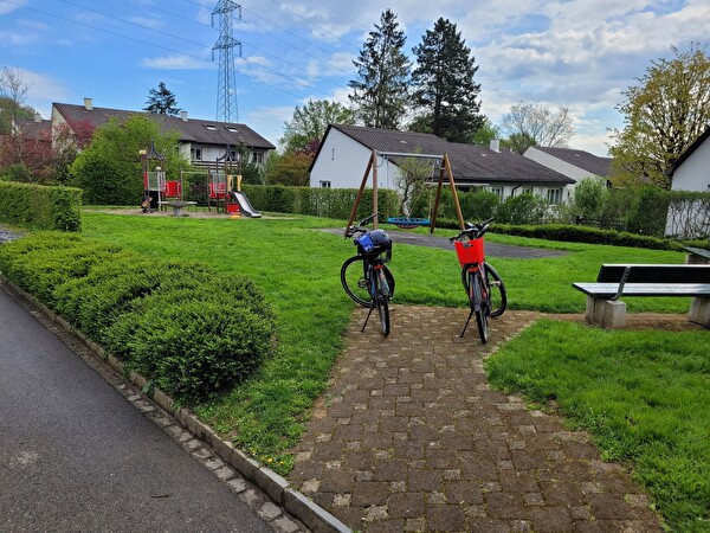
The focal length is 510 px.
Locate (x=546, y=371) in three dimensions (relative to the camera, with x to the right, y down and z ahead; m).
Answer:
(1.60, 0.87, 4.24)

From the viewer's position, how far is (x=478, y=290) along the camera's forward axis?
5.11 m

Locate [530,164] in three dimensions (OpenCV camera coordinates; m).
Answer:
(13.26, -7.72, 38.31)

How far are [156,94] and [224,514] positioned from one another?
246 feet

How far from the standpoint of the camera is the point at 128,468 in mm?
3336

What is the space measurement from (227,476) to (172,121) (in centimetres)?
5192

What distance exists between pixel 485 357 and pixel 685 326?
264 centimetres

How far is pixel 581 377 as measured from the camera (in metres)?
4.08

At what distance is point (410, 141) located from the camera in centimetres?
3347

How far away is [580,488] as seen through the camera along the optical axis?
281 cm

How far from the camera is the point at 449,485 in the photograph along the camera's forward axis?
9.56 feet

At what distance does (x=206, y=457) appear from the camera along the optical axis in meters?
3.48

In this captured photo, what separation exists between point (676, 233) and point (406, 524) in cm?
1998

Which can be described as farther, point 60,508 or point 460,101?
point 460,101

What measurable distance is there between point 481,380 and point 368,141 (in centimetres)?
2806

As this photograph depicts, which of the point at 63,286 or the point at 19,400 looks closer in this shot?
the point at 19,400

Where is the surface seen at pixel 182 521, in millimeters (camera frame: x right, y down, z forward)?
(-948, 1404, 2795)

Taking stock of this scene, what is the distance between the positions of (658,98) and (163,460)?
27315mm

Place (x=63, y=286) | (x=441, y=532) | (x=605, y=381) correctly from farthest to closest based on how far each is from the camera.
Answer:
(x=63, y=286) > (x=605, y=381) > (x=441, y=532)

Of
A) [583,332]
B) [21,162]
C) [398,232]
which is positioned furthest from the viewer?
[21,162]

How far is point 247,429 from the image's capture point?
3.59 meters

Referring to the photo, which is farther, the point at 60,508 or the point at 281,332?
the point at 281,332

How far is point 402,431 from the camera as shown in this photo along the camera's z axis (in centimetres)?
350
